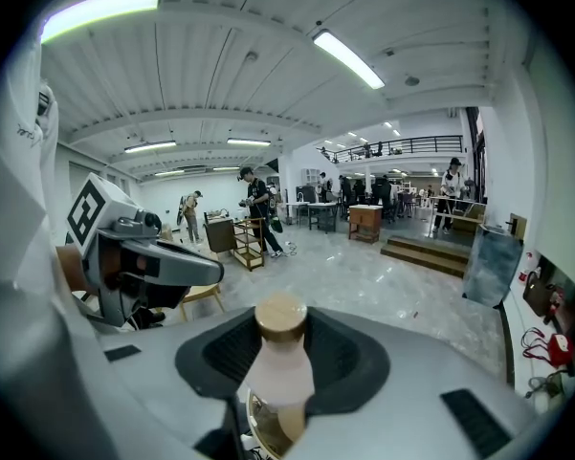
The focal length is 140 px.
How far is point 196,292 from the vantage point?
3.102 ft

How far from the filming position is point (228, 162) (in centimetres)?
500.0

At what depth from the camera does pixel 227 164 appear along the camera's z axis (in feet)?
16.538

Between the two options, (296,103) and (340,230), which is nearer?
(296,103)

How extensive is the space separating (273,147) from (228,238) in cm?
364.1

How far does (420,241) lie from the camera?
2084mm

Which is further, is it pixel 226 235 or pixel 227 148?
pixel 227 148

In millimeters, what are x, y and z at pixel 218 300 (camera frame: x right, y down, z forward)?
(-590, 604, 1094)

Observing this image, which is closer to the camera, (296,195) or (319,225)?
(319,225)

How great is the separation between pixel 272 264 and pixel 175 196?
4.980 m

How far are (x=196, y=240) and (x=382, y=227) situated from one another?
472.6 cm

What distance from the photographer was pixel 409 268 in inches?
67.86

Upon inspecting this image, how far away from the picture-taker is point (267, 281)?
1.818 metres

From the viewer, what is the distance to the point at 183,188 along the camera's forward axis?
4.685 m

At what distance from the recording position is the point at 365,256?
2.244m

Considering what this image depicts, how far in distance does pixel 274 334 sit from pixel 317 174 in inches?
216.37

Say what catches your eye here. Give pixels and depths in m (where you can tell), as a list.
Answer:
- flat wooden-looking lid (280, 316): 0.086 m
- small container (278, 378)

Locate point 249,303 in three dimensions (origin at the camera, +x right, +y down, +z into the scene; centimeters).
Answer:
(-40.9, 78.6, 141.8)
